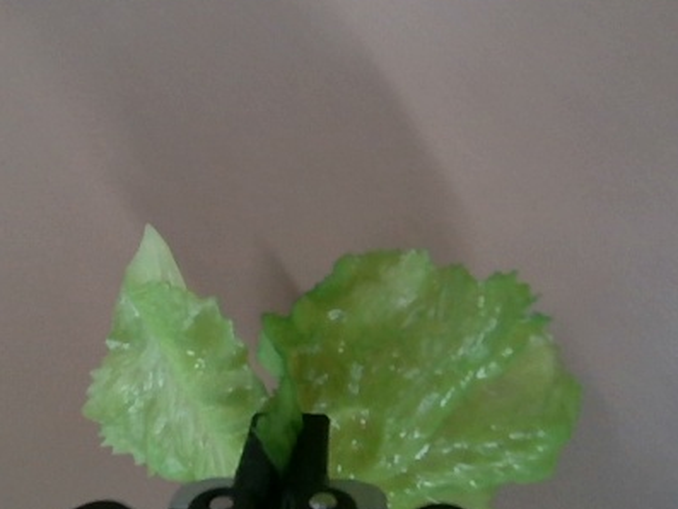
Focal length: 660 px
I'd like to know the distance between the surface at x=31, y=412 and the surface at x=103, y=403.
~6.5 in
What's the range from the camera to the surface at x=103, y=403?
Roughly 8.3 in.
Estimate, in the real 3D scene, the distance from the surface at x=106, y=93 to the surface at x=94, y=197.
About 1.9 in apart.
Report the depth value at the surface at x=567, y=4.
Around 9.8 in.
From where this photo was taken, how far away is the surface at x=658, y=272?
Around 10.4 in.
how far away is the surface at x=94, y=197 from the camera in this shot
Somewhere near 12.2 in.
